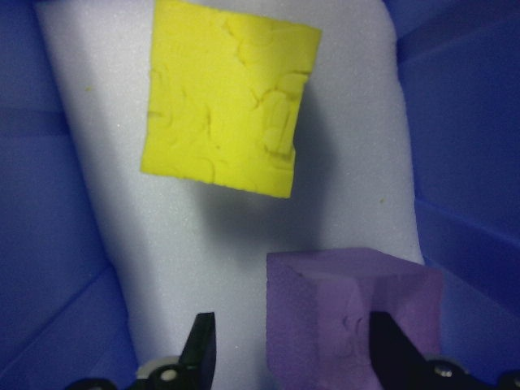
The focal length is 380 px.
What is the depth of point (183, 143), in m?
0.134
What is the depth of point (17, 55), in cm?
16.4
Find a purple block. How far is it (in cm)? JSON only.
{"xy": [350, 317], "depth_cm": 13.5}
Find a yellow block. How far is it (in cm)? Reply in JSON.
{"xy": [227, 106], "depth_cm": 13.3}
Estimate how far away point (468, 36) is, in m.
0.134
